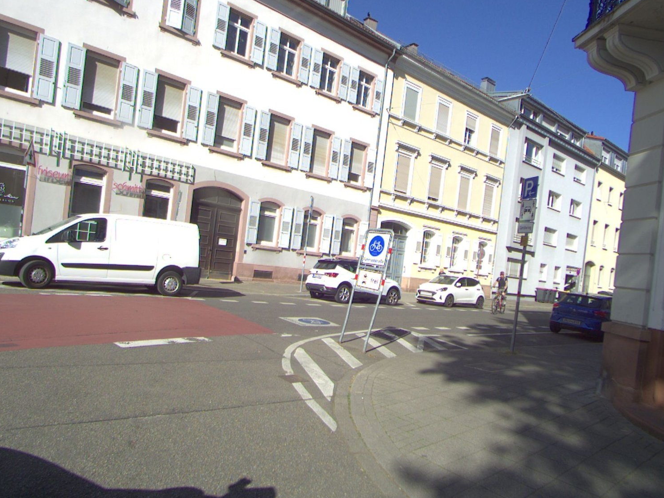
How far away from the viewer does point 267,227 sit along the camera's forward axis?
19561mm

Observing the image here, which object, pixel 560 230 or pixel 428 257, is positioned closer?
pixel 428 257

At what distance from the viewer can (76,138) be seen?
14500 millimetres

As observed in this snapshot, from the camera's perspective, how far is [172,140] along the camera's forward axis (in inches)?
650

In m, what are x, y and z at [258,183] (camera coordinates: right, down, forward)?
(-3.14, -2.70, 18.85)

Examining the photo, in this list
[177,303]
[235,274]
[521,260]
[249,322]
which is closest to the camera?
[249,322]

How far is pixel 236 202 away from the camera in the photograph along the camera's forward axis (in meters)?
19.2

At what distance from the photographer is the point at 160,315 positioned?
8.27m

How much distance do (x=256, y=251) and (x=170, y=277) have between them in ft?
25.2

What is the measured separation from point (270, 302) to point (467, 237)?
18390mm

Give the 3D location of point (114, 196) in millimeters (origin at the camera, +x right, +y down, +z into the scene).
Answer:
(-7650, -1759, 15362)

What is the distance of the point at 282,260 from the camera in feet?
65.1

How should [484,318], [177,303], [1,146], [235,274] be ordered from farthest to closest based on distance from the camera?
[235,274]
[484,318]
[1,146]
[177,303]

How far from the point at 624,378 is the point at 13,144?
53.4 ft

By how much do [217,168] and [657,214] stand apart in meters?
15.3

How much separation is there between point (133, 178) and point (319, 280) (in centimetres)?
754

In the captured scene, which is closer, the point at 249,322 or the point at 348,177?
the point at 249,322

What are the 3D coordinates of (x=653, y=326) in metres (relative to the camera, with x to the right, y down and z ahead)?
(3.61, 0.84, 5.02)

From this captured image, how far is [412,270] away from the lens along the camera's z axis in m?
25.3

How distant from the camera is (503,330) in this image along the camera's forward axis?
13.7 meters

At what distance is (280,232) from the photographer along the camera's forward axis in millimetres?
19668

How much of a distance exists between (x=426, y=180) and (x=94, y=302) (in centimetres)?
2020

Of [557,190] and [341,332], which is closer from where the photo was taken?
[341,332]
